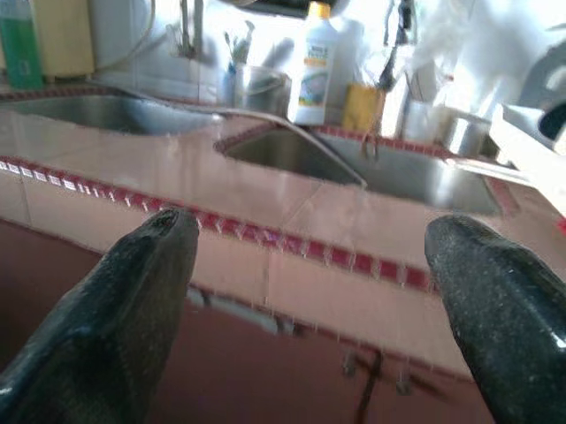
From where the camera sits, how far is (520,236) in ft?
1.246

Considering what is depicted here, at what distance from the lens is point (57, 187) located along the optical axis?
37.3 cm

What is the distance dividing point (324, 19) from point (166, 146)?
1.371ft

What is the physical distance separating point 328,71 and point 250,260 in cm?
53.5

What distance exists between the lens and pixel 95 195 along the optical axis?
35.8 cm

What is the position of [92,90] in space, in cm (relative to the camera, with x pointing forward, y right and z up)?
(88.5, -48.3, 28.9)

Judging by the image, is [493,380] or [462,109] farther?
[462,109]

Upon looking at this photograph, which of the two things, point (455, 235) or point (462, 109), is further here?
point (462, 109)

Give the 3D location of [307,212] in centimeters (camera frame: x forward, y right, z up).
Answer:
(36.6, 2.3, -0.7)

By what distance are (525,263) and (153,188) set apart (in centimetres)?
36.3

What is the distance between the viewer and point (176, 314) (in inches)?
3.25

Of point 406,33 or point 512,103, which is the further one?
point 512,103

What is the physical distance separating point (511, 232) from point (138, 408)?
0.424 metres

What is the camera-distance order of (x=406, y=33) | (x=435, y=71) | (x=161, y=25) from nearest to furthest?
(x=406, y=33)
(x=435, y=71)
(x=161, y=25)

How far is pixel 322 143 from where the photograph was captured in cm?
76.1

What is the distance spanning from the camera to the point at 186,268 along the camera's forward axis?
91 mm

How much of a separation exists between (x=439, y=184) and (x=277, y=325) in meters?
0.477

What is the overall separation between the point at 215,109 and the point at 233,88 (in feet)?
0.239

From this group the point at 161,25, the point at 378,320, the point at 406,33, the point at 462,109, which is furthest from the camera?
the point at 161,25

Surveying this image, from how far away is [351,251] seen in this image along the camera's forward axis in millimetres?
306

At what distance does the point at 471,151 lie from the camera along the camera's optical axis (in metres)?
0.690

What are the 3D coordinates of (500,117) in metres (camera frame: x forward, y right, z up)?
(0.627, 0.381, 0.157)

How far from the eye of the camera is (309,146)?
76.6 centimetres
